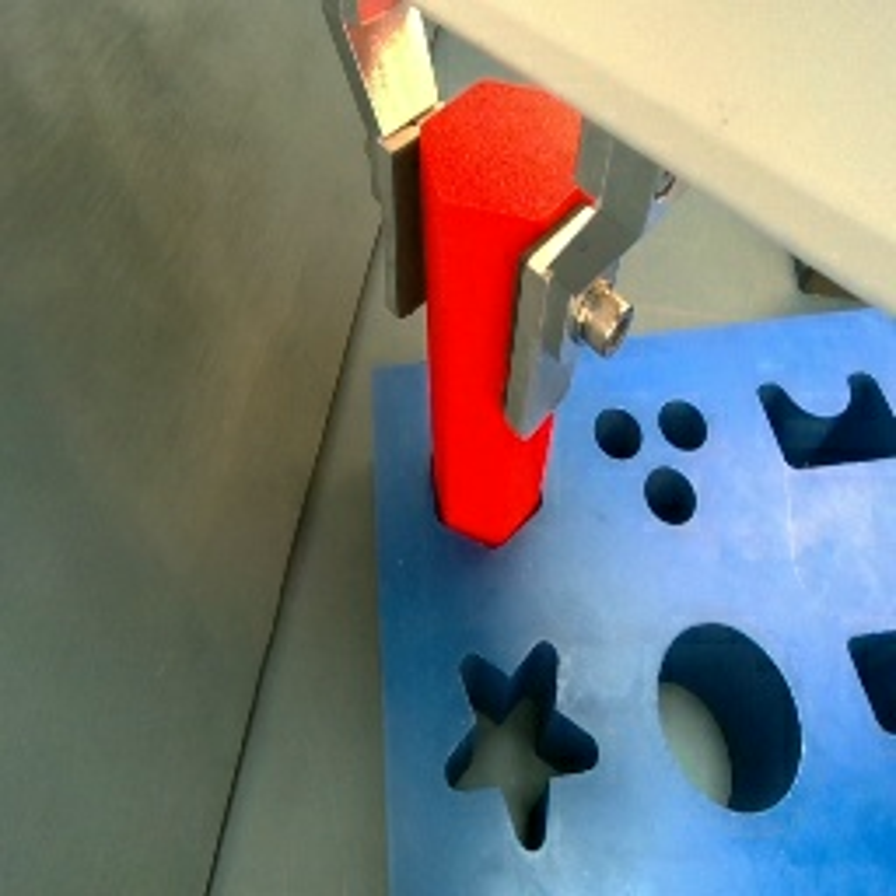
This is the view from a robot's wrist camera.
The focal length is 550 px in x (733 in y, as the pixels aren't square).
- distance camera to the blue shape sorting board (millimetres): 203
